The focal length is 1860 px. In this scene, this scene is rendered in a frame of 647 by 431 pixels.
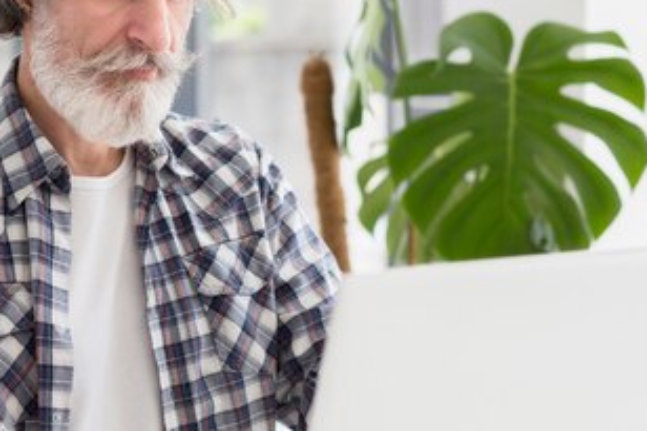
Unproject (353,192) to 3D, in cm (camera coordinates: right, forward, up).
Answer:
(8, 501, 6)

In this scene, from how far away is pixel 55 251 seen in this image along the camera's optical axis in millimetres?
1967

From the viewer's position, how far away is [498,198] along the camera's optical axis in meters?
3.00

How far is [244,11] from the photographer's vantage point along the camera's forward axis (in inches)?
215

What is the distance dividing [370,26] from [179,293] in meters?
1.57

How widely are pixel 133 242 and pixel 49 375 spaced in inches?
8.6

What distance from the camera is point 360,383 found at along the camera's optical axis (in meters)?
1.31

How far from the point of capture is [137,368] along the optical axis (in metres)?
2.03

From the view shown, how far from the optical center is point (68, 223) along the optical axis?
6.56 ft

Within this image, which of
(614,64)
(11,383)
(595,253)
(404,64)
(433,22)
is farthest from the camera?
(433,22)

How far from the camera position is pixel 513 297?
138 cm

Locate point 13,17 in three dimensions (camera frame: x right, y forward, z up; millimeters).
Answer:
(-373, 2224, 238)

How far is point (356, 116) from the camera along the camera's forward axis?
3470mm

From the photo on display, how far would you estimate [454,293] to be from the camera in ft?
4.40

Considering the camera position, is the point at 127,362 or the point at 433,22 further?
the point at 433,22

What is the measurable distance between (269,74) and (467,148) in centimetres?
250

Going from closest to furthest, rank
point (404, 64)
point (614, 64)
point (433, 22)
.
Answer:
point (614, 64) < point (404, 64) < point (433, 22)

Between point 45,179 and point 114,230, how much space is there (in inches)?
4.4

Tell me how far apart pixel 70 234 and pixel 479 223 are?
113cm

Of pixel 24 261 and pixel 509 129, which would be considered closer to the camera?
pixel 24 261

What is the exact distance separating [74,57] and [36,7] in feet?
0.37

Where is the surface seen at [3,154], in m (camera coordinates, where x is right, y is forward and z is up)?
(-0.35, 2.00, 0.07)

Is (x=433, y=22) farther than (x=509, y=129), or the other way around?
(x=433, y=22)
